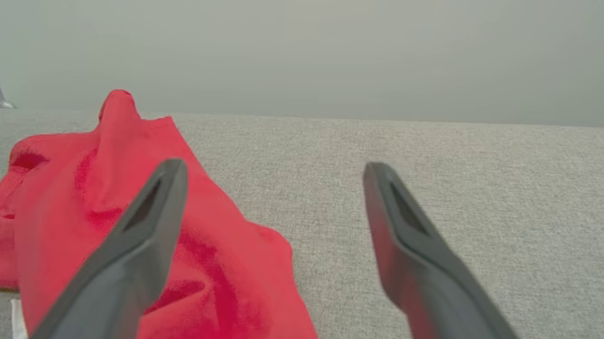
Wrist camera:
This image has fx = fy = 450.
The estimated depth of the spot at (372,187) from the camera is 4.0 inches.
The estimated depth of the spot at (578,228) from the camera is 12.1 inches.
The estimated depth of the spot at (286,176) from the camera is 14.0 inches.
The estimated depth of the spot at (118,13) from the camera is 26.0 inches.
